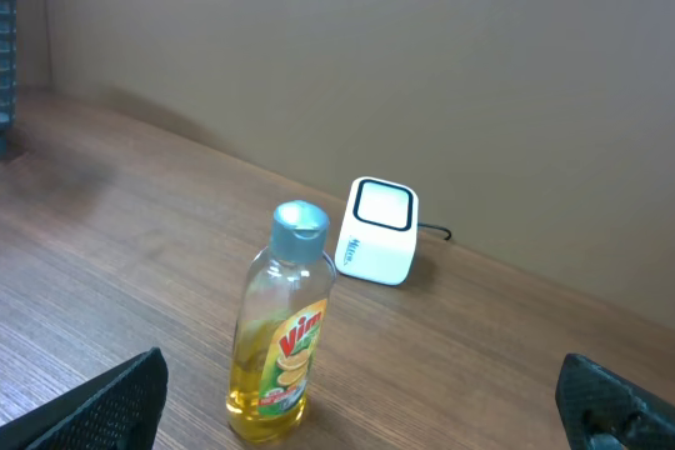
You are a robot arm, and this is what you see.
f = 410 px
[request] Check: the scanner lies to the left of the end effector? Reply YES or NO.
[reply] NO
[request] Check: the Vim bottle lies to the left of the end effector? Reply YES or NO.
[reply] YES
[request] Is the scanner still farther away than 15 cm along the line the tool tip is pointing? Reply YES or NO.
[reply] YES
